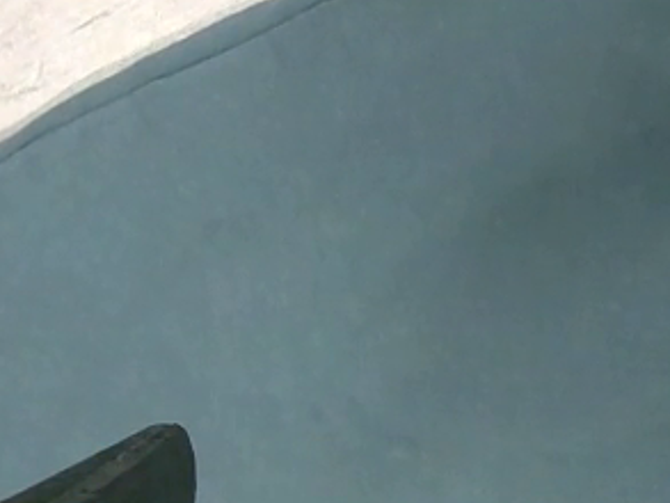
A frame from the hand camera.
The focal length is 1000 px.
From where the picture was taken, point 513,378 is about 0.222 metres away.
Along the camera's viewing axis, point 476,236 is 0.217 metres out.
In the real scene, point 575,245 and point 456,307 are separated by 0.030 metres, point to point.
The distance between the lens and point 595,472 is 0.222 metres.
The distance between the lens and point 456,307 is 0.221 metres.
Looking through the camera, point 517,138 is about 0.211 metres away.
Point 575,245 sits 0.213 metres from the camera.
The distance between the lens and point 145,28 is 0.223 metres.
